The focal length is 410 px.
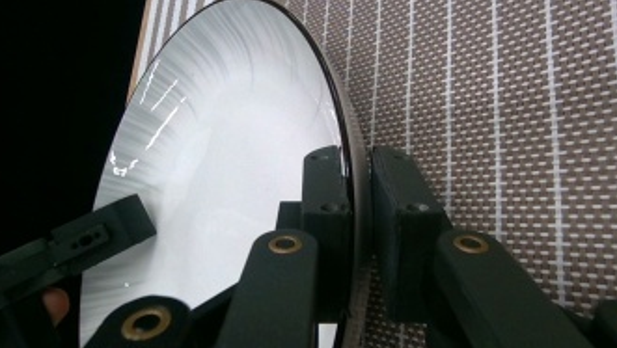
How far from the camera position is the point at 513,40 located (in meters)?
0.098

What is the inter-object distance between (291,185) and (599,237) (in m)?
0.082

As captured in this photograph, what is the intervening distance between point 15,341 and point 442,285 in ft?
0.627

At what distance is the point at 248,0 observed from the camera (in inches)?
4.81

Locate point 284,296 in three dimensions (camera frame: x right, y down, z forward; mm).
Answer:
(-3, 17, 58)

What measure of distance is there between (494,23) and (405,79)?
2.9cm

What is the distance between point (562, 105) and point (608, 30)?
0.059ft

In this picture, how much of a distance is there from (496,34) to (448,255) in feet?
0.216

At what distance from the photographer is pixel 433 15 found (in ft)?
0.384

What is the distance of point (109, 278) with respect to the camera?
20.6cm

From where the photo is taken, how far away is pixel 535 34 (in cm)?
9.4

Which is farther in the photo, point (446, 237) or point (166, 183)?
point (166, 183)

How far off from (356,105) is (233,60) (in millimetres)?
66

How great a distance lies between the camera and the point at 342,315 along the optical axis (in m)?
0.076

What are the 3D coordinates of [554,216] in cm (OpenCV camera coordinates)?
(5.3, 0.9, 8.5)

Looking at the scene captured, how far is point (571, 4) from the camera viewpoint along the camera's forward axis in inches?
3.51

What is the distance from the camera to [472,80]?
0.342ft

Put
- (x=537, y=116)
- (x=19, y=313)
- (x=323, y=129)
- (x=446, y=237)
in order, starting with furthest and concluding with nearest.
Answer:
(x=19, y=313), (x=323, y=129), (x=537, y=116), (x=446, y=237)

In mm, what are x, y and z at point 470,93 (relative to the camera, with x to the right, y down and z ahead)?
(43, -21, 104)

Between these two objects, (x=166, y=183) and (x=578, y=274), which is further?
(x=166, y=183)

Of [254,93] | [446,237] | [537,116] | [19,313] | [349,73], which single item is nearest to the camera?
[446,237]

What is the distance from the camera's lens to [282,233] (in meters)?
0.072
